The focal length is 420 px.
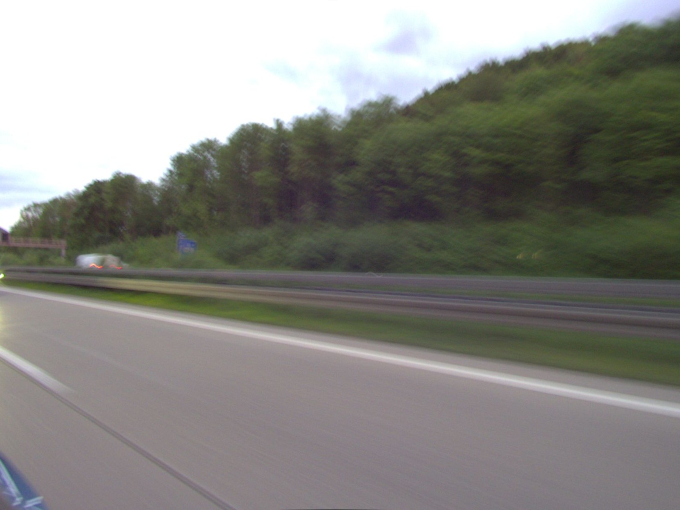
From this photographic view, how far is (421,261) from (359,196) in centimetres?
1328

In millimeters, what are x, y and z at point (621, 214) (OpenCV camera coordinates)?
(21381, -3008, 32407)

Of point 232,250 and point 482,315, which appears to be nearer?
point 482,315

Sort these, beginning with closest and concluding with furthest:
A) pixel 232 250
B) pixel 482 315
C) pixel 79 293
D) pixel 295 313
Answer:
pixel 482 315, pixel 295 313, pixel 79 293, pixel 232 250

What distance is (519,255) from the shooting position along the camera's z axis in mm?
31402

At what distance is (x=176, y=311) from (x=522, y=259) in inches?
1028

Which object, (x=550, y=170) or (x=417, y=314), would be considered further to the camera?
(x=550, y=170)

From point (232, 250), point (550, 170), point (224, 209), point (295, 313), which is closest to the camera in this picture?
point (295, 313)

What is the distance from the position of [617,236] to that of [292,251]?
101ft

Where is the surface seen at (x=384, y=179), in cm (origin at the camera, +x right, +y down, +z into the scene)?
(481, -797, 4602)

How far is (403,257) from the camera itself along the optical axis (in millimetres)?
37245

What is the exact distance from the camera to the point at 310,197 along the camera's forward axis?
55126 millimetres

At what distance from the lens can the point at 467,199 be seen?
41.7m

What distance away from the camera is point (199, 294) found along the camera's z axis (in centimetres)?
1254

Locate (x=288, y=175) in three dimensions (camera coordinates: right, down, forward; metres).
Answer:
(-7.78, -11.64, 63.78)

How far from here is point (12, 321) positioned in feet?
34.6

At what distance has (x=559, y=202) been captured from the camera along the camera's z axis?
116ft

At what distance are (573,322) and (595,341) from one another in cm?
72

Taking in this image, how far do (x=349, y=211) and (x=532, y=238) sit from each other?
2554 cm

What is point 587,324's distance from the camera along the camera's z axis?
19.5 ft

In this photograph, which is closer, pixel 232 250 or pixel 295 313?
pixel 295 313

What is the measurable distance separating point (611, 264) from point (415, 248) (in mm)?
15528

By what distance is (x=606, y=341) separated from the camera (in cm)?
644
